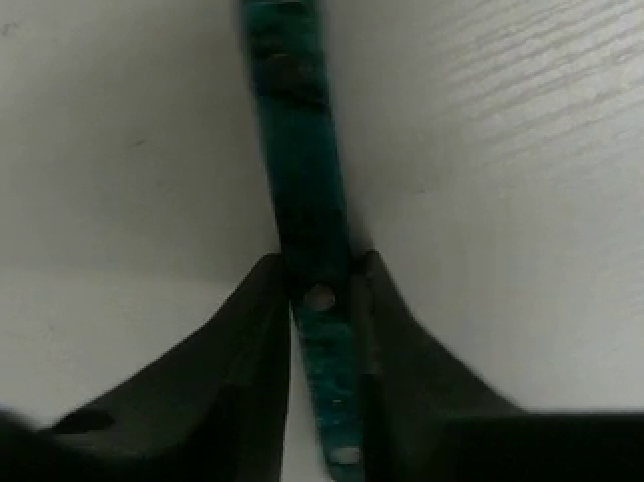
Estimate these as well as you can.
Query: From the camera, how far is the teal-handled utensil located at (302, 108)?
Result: That's 4.9 inches.
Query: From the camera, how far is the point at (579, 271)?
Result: That's 6.1 inches.
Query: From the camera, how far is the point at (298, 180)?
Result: That's 5.2 inches.
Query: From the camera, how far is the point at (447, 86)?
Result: That's 5.1 inches.
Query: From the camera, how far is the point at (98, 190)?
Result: That's 5.6 inches.
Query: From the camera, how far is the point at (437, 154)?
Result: That's 5.4 inches.
